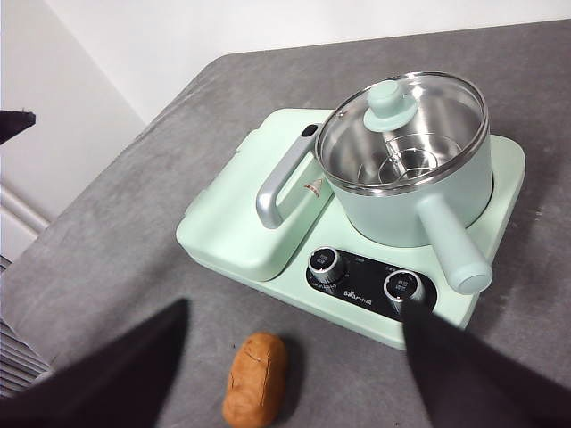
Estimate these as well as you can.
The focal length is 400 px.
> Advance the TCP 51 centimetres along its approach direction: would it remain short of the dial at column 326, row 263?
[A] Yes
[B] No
[B]
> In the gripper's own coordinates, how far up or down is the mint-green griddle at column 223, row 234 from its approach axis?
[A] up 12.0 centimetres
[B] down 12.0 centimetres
[B]
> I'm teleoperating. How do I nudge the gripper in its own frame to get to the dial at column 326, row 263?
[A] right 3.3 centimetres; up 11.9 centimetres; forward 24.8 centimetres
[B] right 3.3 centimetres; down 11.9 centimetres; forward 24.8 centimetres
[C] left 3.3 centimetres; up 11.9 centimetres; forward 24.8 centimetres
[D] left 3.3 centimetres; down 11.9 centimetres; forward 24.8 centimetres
[B]
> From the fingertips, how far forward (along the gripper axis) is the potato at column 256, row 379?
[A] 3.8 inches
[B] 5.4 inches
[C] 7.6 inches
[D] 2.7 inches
[C]
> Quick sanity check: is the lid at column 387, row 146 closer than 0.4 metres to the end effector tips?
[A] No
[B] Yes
[B]
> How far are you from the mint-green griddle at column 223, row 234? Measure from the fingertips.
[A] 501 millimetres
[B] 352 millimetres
[B]
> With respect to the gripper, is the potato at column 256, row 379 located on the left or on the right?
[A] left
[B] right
[A]
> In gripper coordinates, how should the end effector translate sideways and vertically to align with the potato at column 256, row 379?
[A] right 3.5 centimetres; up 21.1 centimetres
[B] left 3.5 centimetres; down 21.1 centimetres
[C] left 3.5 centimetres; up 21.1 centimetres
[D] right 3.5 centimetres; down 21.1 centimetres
[B]
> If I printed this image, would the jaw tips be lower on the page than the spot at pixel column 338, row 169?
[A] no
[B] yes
[B]
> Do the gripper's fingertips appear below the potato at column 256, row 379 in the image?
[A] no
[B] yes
[A]
